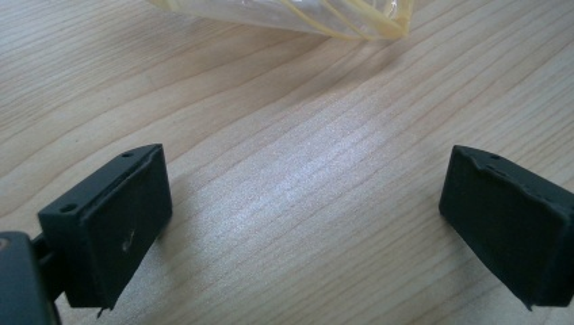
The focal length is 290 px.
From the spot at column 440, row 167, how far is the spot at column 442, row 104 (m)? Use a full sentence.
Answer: Measured in 3D, the distance from the spot at column 440, row 167 to the spot at column 442, row 104 is 0.027 metres.
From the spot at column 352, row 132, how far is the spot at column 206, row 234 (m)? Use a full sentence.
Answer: Measured in 3D, the distance from the spot at column 352, row 132 to the spot at column 206, row 234 is 0.062 metres.
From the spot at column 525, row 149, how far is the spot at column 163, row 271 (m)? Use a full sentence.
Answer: Measured in 3D, the distance from the spot at column 525, row 149 to the spot at column 163, row 271 is 0.131 metres.
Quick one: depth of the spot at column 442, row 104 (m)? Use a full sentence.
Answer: The distance between the lens and the spot at column 442, row 104 is 0.113 metres.
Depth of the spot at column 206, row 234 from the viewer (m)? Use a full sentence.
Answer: By my estimate, the spot at column 206, row 234 is 0.092 metres from the camera.
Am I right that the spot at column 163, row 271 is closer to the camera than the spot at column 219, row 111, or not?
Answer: yes
